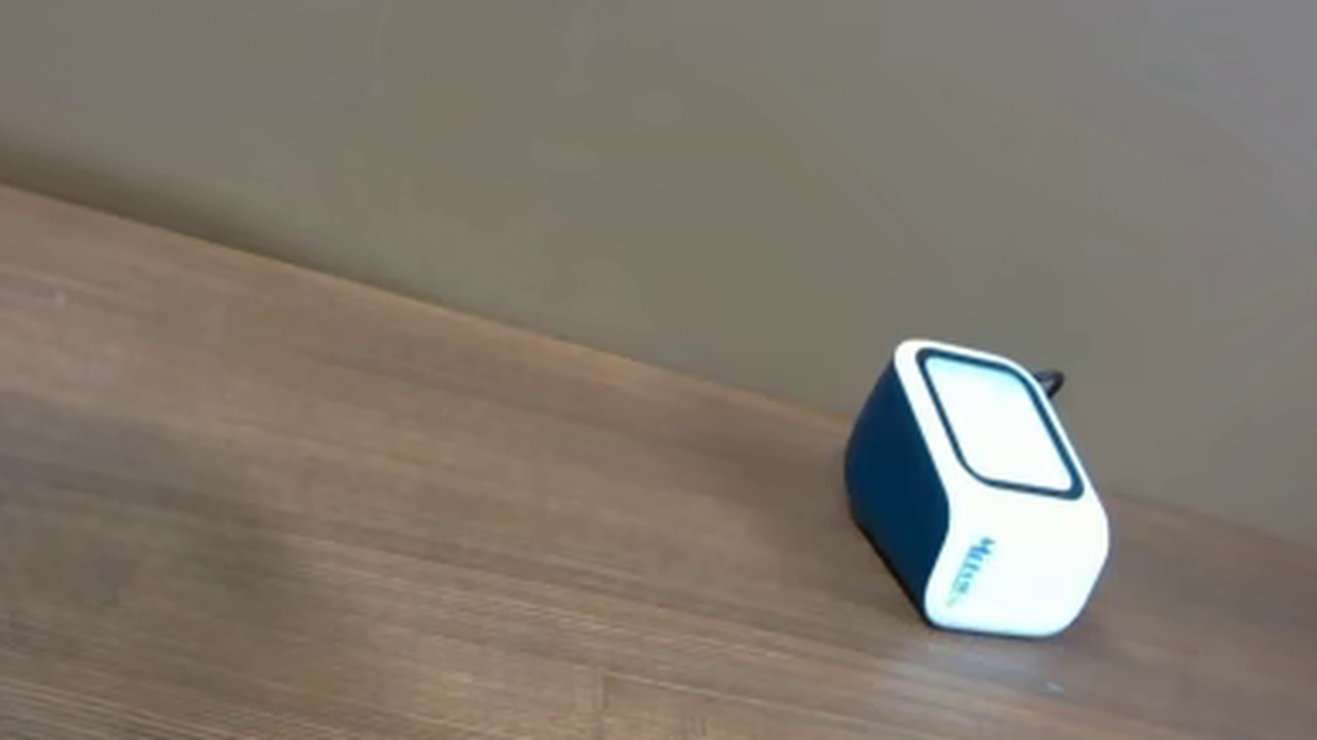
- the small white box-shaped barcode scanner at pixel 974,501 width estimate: 13.9 cm.
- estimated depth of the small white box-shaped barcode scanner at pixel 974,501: 46.4 cm.
